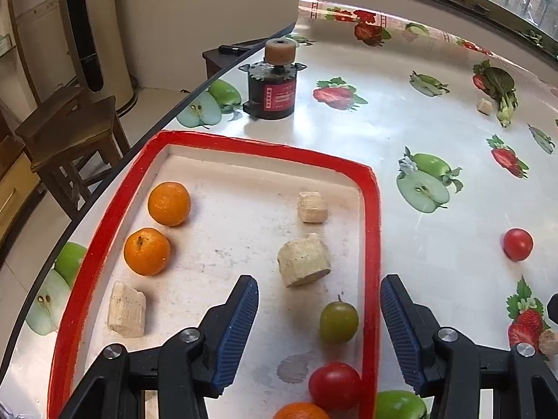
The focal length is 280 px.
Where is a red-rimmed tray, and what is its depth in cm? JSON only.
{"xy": [260, 148], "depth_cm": 23.4}
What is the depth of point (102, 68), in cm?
114.5
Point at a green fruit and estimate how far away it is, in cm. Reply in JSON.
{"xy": [339, 322], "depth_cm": 16.4}
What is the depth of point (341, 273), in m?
0.207
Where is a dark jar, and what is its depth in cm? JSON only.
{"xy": [272, 87], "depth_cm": 27.9}
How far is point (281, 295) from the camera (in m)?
0.188
